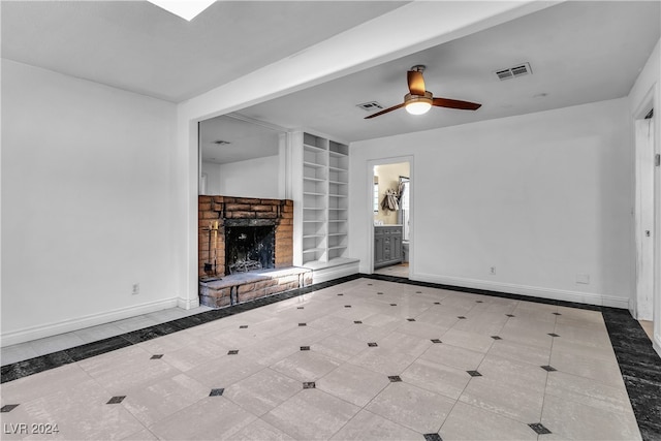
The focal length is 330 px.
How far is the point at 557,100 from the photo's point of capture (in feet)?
14.1

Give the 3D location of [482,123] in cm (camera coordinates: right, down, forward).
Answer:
(244, -155, 529)

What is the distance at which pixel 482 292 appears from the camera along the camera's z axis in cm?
510

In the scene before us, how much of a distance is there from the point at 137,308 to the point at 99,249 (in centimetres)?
83

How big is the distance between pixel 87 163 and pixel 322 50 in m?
2.78

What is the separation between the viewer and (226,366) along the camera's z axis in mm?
2645

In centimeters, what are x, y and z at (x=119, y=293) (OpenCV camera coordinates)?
(-245, 85, 384)

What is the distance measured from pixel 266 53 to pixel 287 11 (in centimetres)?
67

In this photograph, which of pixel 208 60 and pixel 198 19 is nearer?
pixel 198 19

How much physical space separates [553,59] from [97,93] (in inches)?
185

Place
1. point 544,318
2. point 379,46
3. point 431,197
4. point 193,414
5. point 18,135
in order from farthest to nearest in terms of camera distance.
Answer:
point 431,197 → point 544,318 → point 18,135 → point 379,46 → point 193,414

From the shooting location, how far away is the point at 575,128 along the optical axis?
14.9 feet

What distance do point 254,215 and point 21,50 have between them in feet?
10.2

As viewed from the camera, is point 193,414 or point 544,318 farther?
point 544,318

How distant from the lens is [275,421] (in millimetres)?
1937

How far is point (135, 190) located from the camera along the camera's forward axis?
13.0 ft

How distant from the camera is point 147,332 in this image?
3424 mm

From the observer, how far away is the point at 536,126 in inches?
190

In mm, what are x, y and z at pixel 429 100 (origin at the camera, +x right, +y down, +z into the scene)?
(939, -1141, 3148)

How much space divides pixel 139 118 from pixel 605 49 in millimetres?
4881

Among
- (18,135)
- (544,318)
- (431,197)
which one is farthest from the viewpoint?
(431,197)

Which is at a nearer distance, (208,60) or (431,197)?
(208,60)

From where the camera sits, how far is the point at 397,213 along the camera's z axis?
9336 mm
